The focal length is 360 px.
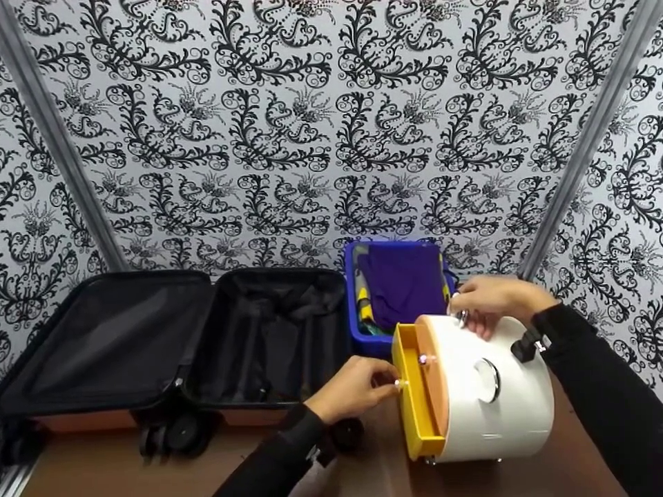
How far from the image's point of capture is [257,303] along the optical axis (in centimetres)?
92.3

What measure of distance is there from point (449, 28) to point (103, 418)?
961 mm

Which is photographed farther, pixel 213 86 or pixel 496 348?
pixel 213 86

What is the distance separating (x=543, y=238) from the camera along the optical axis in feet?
3.27

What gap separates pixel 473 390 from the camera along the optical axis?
53.0cm

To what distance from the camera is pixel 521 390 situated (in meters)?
0.53

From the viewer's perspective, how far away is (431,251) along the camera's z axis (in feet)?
3.30

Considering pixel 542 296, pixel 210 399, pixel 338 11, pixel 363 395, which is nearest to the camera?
pixel 542 296

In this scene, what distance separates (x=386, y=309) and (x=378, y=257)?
176 mm

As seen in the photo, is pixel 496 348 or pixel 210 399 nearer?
pixel 496 348

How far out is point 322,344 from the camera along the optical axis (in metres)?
0.85

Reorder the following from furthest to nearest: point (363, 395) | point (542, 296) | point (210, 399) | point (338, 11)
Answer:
point (210, 399) > point (338, 11) > point (363, 395) > point (542, 296)

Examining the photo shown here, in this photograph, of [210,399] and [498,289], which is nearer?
[498,289]

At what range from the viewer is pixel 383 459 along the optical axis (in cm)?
67.6

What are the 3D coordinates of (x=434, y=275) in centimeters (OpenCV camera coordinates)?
(26.9, 7.1, 93.1)

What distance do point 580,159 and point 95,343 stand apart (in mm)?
1175

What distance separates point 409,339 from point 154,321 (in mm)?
558

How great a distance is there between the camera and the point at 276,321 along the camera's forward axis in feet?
3.01

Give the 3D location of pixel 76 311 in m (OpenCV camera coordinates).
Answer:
(-0.579, 0.144, 0.847)

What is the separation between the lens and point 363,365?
1.939ft

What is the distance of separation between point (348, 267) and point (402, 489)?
0.49 metres

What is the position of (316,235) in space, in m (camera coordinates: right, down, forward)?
(-0.041, -0.035, 1.015)

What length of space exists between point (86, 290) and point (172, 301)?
221mm
